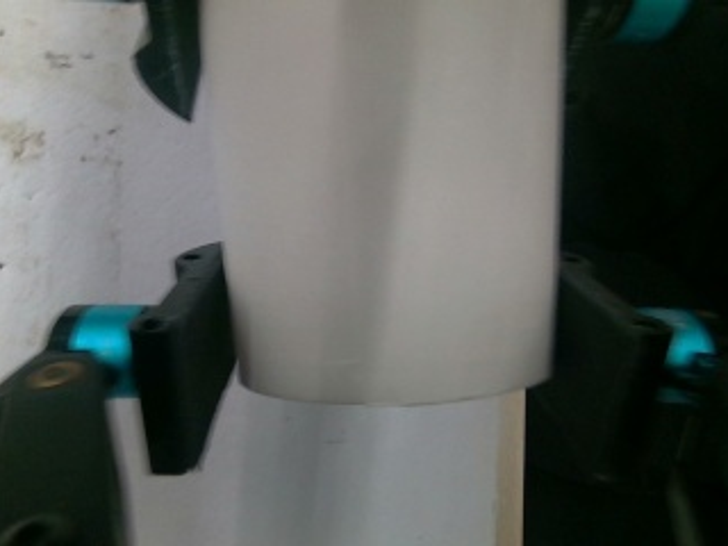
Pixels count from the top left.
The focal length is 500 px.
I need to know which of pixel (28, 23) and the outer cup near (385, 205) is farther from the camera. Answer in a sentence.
Of pixel (28, 23) and the outer cup near (385, 205), the one with the larger depth is pixel (28, 23).
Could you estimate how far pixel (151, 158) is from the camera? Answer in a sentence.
Relative to the camera, pixel (151, 158) sits at a depth of 6.6 inches.
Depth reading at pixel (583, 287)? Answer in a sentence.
Relative to the camera, pixel (583, 287) sits at a depth of 3.2 inches.
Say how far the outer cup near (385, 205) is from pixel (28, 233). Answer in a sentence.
The outer cup near (385, 205) and pixel (28, 233) sit about 5.9 inches from each other.
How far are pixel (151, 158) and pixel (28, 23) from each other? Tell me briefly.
Straight-line distance, pixel (151, 158) to pixel (28, 23): 2.5 inches.
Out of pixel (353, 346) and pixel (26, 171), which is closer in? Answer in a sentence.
The nearer to the camera, of pixel (353, 346) and pixel (26, 171), is pixel (353, 346).
